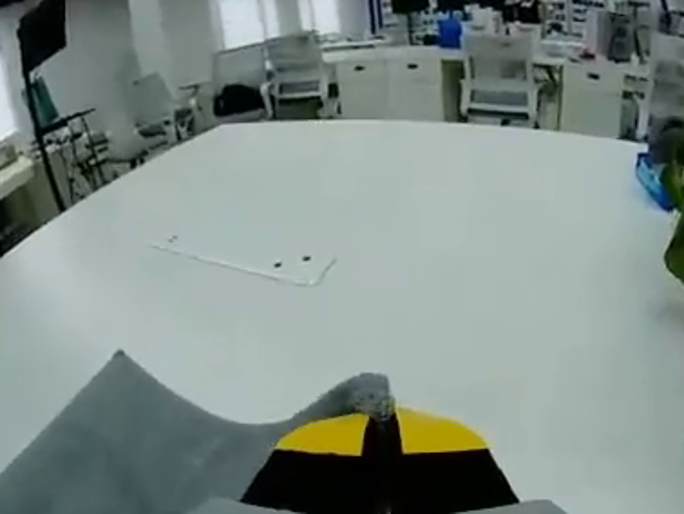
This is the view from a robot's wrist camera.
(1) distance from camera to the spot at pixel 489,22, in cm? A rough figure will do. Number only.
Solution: 251
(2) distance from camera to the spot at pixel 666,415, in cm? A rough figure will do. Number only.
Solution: 19
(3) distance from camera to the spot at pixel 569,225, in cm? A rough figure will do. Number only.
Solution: 43
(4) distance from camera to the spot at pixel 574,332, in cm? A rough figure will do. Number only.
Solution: 29
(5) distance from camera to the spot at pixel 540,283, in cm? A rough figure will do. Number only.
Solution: 35
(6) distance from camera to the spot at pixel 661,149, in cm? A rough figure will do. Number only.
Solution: 38
